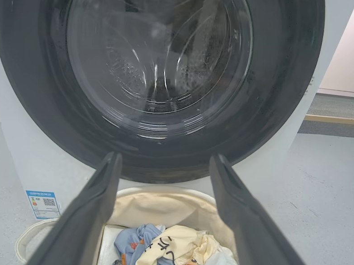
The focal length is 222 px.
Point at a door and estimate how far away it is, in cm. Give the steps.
Pixel: (21, 91)
Endpoints: (9, 81), (309, 81)
Span in the image = 309 - 9 = 300 px
Real span ~ 47.2 cm
Distance = focal length * real span / span in the image = 222 * 47.2 / 300 = 34.9 cm
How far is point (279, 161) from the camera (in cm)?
49.6
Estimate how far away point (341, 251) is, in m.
0.62
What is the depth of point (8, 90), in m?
0.38
